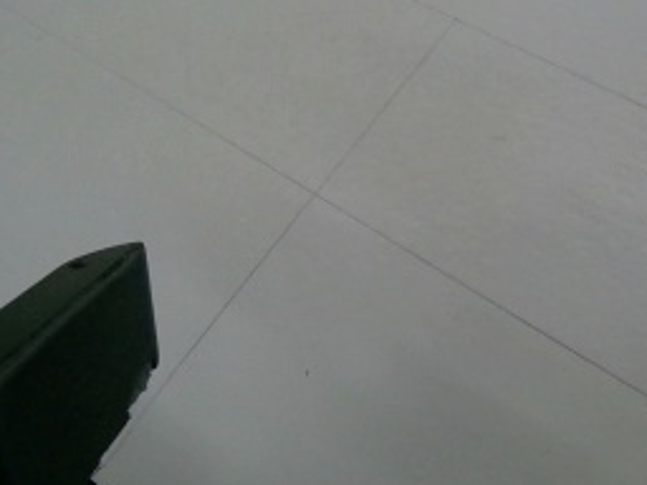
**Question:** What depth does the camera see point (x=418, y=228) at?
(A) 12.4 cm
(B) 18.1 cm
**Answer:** B

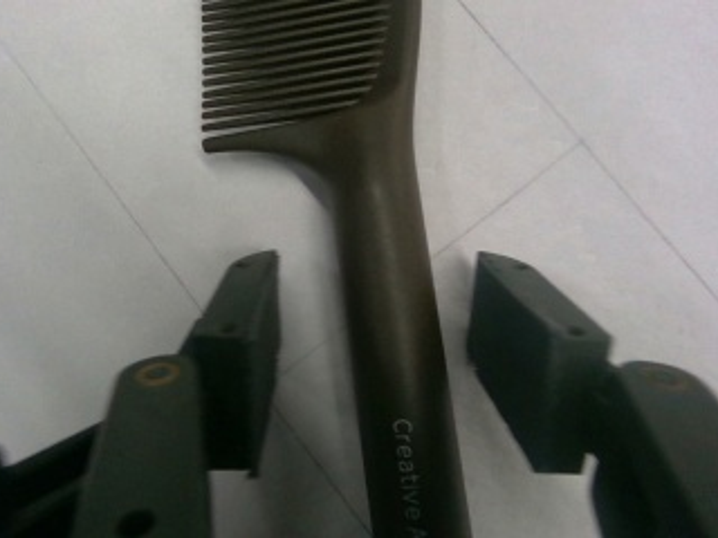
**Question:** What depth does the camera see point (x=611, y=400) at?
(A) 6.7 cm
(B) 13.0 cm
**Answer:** A

